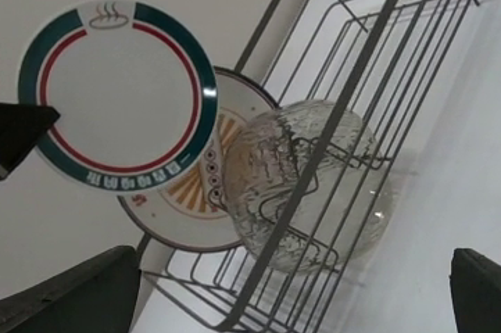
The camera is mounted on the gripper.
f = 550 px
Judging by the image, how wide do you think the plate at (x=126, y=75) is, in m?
0.173 m
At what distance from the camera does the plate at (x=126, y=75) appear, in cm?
50.3 cm
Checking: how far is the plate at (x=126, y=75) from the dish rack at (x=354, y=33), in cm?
31.4 cm
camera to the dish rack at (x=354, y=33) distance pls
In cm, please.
70.1 cm
